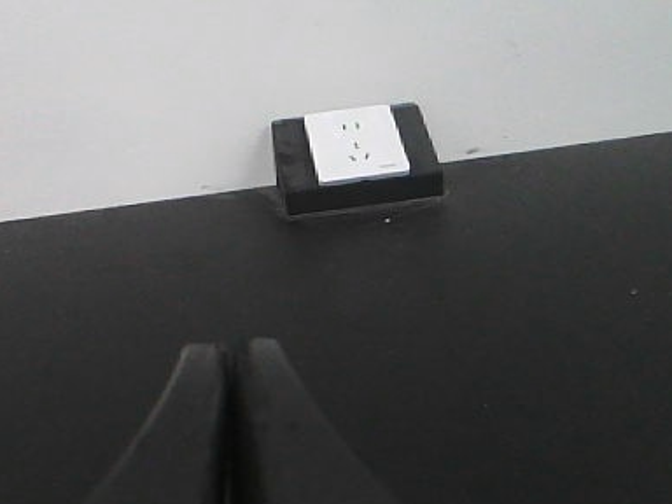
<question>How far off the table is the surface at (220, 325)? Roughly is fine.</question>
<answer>about 0 centimeters</answer>
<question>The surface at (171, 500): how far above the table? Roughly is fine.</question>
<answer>about 24 centimeters</answer>
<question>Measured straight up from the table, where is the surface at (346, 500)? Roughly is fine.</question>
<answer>about 24 centimeters</answer>
